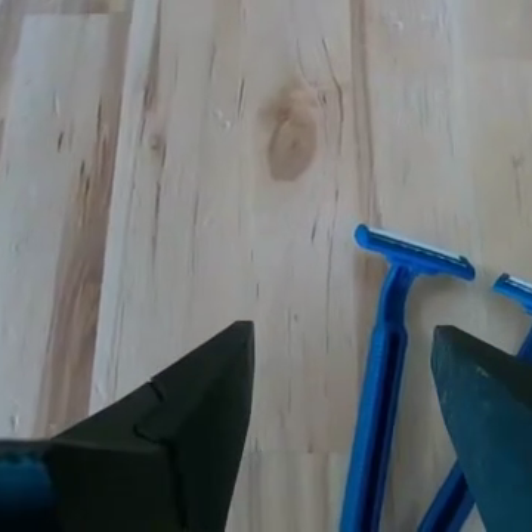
| TCP lateral offset to the blue razor located at x=414, y=259 | 3 cm right |
| jaw tips to the blue razor located at x=414, y=259 forward along the approach axis | 5 cm |
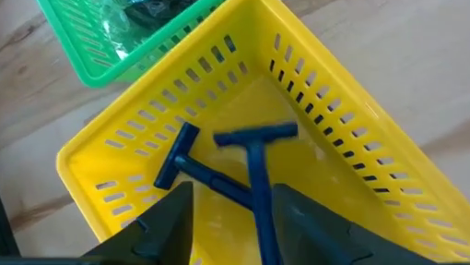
| jaw tips to the yellow basket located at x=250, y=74 forward along the approach axis | 7 cm |
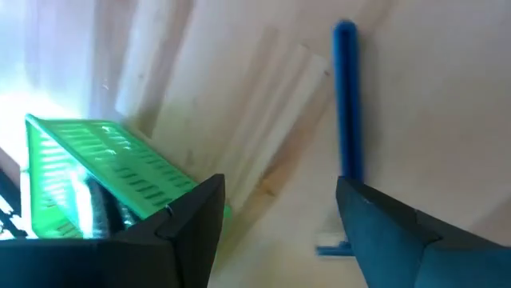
| jaw tips to the green tray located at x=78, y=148 forward along the approach axis | 6 cm |
